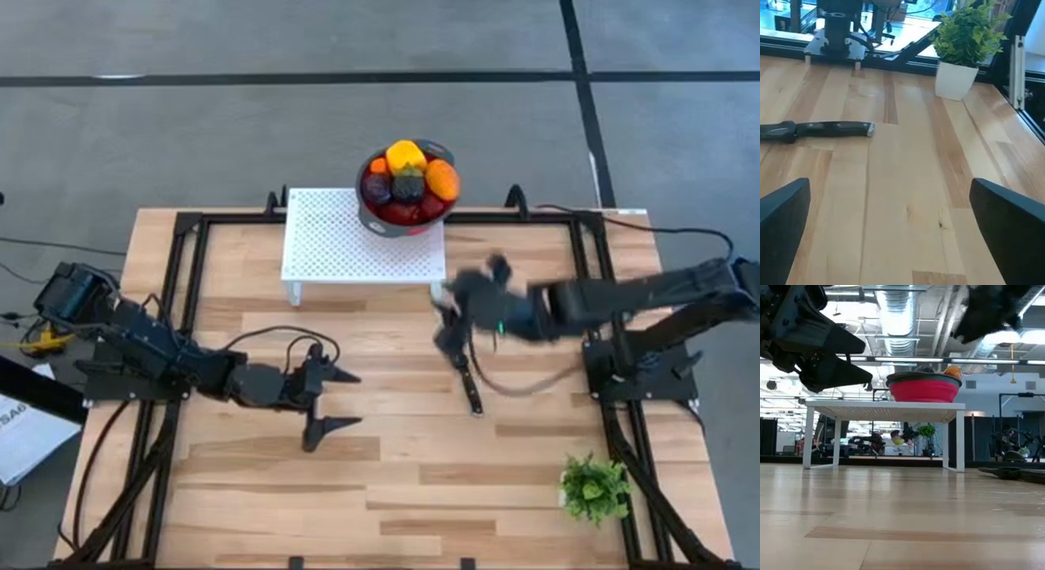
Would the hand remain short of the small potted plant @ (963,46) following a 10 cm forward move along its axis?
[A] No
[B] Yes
B
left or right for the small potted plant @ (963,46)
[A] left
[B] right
B
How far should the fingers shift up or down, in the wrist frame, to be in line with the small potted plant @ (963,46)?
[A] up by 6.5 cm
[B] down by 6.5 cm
A
